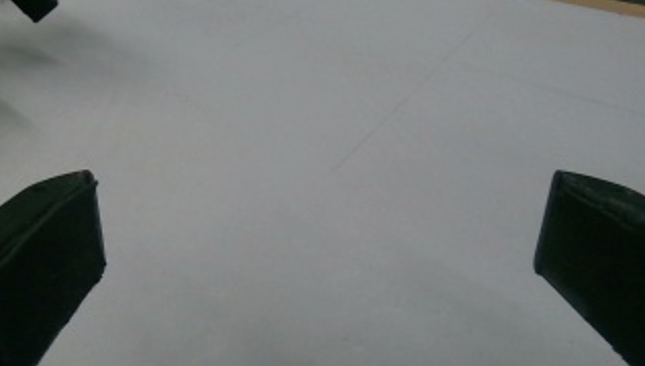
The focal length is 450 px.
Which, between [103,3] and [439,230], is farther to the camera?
[103,3]

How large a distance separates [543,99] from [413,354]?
180 mm

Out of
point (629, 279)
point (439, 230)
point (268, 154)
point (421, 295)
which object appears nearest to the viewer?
point (629, 279)

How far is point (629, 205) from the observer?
0.251ft

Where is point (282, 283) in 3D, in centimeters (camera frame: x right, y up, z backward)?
(-1.4, -3.5, -15.4)

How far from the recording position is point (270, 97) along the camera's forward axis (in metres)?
0.243

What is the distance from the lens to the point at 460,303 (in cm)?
15.3

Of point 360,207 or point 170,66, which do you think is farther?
point 170,66

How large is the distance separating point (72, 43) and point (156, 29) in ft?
0.186

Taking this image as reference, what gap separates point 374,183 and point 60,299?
5.64 inches

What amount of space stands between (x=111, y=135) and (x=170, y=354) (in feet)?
0.401

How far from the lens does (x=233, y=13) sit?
0.328 metres

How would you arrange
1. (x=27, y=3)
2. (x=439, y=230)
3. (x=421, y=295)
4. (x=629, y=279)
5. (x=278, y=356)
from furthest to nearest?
(x=27, y=3) → (x=439, y=230) → (x=421, y=295) → (x=278, y=356) → (x=629, y=279)

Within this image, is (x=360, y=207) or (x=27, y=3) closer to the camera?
(x=360, y=207)

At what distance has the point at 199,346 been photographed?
0.135m

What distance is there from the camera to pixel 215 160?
0.655 ft

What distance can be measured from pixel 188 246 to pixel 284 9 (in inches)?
9.37

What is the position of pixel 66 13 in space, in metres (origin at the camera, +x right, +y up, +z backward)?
(-0.195, 0.130, -0.317)

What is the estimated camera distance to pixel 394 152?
0.213 m

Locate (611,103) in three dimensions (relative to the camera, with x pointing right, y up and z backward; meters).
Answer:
(0.158, 0.044, -0.258)

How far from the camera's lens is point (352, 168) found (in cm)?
20.1

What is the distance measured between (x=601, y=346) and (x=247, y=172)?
140 millimetres

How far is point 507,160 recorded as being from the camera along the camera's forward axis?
21.2 centimetres
